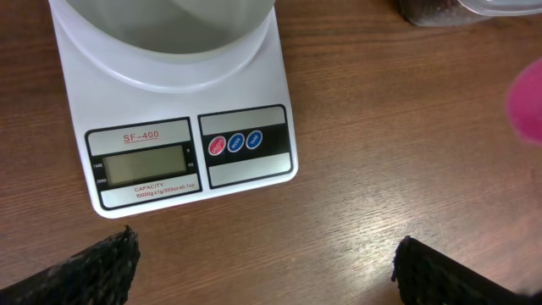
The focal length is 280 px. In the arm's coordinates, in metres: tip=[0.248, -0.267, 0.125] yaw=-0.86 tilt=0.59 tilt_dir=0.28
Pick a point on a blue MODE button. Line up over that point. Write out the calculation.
Blue MODE button: at (235, 141)
Going straight down, the gripper lands at: (224, 206)
Offset right in the image: about 0.005 m
Offset up in the image: about 0.051 m
Image right, in the arm's axes = (cos(yaw), sin(yaw)) = (cos(-0.86), sin(-0.86)) = (0.652, -0.758)
Image up, in the arm's axes = (-sin(yaw), cos(yaw)) = (0.758, 0.652)
Move = offset right * image right + offset up * image up = 0.005 * (0.652, -0.758) + 0.051 * (0.758, 0.652) = (0.042, 0.029) m
Goal = tip + move = (0.248, -0.267) + (0.042, 0.029) = (0.290, -0.238) m
Distance to move = sqrt(0.042^2 + 0.029^2) = 0.051 m
Lined up to begin with (within 0.02 m)? 0.051 >= 0.02, so no
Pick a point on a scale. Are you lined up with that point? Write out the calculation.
Scale: at (183, 123)
Going straight down, the gripper lands at: (224, 206)
Offset right in the image: about -0.034 m
Offset up in the image: about 0.062 m
Image right, in the arm's axes = (cos(yaw), sin(yaw)) = (cos(-0.86), sin(-0.86)) = (0.652, -0.758)
Image up, in the arm's axes = (-sin(yaw), cos(yaw)) = (0.758, 0.652)
Move = offset right * image right + offset up * image up = -0.034 * (0.652, -0.758) + 0.062 * (0.758, 0.652) = (0.025, 0.066) m
Goal = tip + move = (0.248, -0.267) + (0.025, 0.066) = (0.273, -0.201) m
Distance to move = sqrt(0.025^2 + 0.066^2) = 0.071 m
Lined up (within 0.02 m)? 0.071 >= 0.02, so no
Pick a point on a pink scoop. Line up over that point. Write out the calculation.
Pink scoop: at (526, 90)
Going straight down, the gripper lands at: (224, 206)
Offset right in the image: about 0.130 m
Offset up in the image: about 0.069 m
Image right, in the arm's axes = (cos(yaw), sin(yaw)) = (cos(-0.86), sin(-0.86)) = (0.652, -0.758)
Image up, in the arm's axes = (-sin(yaw), cos(yaw)) = (0.758, 0.652)
Move = offset right * image right + offset up * image up = 0.130 * (0.652, -0.758) + 0.069 * (0.758, 0.652) = (0.137, -0.054) m
Goal = tip + move = (0.248, -0.267) + (0.137, -0.054) = (0.385, -0.321) m
Distance to move = sqrt(0.137^2 + (-0.054)^2) = 0.147 m
Lined up to begin with (within 0.02 m)? 0.147 >= 0.02, so no
